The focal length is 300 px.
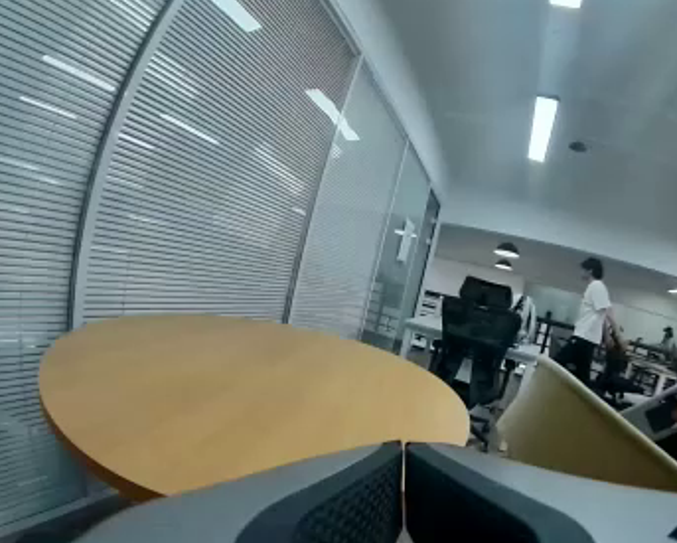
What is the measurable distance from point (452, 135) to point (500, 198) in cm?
155.6

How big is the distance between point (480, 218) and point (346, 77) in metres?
3.773

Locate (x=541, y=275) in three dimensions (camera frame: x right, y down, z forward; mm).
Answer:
(3569, -1, 4492)

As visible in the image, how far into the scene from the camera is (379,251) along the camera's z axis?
3.126m

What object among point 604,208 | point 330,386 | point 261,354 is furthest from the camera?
point 604,208

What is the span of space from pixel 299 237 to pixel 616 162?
13.753 ft

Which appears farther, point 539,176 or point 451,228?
point 451,228

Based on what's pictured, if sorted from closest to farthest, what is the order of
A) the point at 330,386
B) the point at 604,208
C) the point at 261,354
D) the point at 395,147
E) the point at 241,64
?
the point at 330,386 < the point at 261,354 < the point at 241,64 < the point at 395,147 < the point at 604,208

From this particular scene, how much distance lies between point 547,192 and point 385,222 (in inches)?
130.87

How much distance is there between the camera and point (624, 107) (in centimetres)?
206.3

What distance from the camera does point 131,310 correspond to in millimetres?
1075

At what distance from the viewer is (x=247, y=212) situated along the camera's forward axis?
5.027 ft

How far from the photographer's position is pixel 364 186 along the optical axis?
255.6 cm

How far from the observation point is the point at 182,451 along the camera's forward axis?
349mm

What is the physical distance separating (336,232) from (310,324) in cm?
73.3

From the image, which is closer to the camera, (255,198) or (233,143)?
(233,143)

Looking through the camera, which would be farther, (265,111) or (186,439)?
(265,111)

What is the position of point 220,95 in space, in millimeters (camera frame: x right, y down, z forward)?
(-534, -761, 1226)

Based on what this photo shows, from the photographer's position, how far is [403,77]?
273.0 cm

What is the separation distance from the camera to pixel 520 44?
212.2 centimetres

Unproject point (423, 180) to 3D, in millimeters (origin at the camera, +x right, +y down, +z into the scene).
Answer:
(1147, -1296, 4000)

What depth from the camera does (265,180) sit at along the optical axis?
1591mm

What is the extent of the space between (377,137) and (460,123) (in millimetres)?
1896
